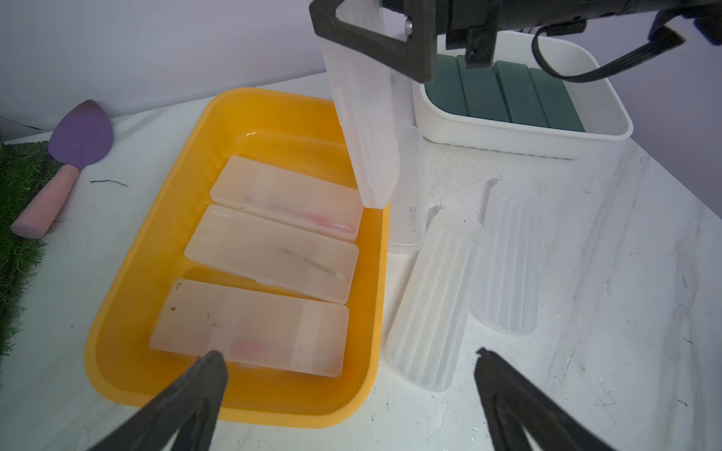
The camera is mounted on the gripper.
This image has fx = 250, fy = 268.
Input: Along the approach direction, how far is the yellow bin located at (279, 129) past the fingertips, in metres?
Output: 0.353 m
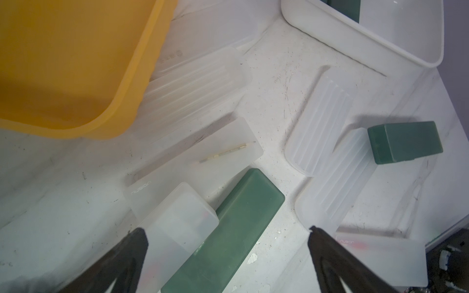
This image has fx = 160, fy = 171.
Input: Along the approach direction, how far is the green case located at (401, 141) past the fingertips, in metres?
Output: 0.212 m
